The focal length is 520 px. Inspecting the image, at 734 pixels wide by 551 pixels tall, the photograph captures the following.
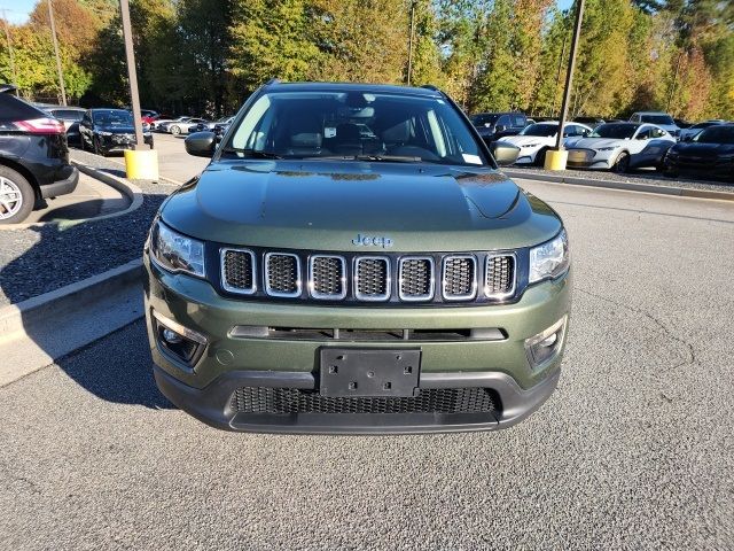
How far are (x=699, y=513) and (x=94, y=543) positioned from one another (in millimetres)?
2394

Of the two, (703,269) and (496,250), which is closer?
(496,250)

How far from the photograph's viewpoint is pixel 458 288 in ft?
6.64

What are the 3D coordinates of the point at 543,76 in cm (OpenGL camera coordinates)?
(1436, 1623, -4225)

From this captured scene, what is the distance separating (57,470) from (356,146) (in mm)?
2291

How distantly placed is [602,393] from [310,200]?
83.7 inches

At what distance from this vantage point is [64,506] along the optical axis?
2.09 metres

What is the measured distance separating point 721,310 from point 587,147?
1262cm

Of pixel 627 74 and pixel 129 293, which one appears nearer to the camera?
pixel 129 293

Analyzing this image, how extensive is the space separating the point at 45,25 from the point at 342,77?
4386 centimetres

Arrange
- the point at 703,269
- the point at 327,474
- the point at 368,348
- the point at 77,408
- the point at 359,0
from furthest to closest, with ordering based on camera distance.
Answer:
1. the point at 359,0
2. the point at 703,269
3. the point at 77,408
4. the point at 327,474
5. the point at 368,348

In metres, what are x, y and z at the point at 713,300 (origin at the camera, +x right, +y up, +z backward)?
(3.20, -0.23, -4.77)

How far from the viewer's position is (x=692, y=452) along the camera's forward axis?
2.54m

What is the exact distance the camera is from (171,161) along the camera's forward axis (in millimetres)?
16688

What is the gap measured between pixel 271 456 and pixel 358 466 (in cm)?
42

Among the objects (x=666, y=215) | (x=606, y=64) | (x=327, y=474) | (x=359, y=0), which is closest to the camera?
(x=327, y=474)

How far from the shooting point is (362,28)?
33.1 metres

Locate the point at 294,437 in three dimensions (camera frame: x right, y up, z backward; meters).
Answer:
(-0.36, -0.81, -2.59)

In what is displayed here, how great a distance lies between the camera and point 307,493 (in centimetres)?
222

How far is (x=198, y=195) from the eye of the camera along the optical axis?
2365mm

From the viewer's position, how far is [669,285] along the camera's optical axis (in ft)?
17.1

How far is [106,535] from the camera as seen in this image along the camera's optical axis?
196 centimetres
